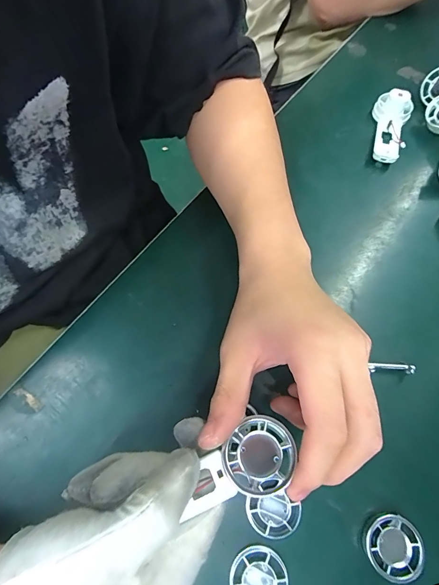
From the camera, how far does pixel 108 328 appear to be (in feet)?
0.997

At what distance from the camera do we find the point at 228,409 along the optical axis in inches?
7.09

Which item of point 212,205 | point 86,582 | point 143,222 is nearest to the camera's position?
point 86,582

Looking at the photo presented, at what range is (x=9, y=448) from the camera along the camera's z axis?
0.264 meters

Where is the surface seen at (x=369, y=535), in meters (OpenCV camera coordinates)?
(0.107, 0.173, 0.238)

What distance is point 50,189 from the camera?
333mm

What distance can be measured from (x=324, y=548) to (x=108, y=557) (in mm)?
179

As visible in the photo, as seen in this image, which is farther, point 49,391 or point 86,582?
point 49,391

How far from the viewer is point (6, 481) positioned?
254mm

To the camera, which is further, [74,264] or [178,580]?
[74,264]

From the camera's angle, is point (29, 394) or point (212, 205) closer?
point (29, 394)

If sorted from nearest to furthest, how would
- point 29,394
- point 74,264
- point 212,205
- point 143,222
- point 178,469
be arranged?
point 178,469
point 29,394
point 212,205
point 74,264
point 143,222

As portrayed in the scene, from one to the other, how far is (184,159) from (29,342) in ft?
1.360

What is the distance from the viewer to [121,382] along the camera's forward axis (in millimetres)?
289

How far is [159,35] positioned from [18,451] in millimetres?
335

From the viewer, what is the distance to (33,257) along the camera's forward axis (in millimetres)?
344

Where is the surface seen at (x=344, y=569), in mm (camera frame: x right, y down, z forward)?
(88, 196, 237)

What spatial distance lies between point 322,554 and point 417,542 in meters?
0.066

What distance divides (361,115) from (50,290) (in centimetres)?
41.6

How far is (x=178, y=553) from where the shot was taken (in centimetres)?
16.1

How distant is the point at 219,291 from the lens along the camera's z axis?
31.5cm

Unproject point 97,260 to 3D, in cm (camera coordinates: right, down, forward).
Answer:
(-14.6, -3.8, 40.5)

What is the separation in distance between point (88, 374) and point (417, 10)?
63.5 cm
